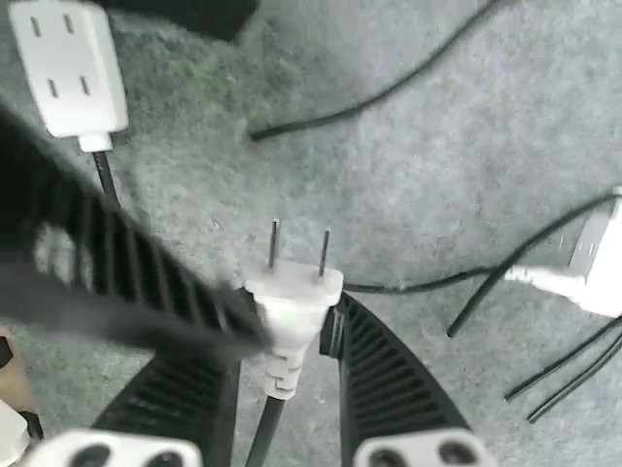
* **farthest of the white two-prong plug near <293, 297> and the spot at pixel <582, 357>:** the spot at pixel <582, 357>
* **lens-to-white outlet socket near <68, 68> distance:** 17 centimetres
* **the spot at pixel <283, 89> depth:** 20 centimetres
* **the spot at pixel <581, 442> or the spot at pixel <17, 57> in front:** the spot at pixel <17, 57>
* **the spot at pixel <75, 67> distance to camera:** 17 centimetres
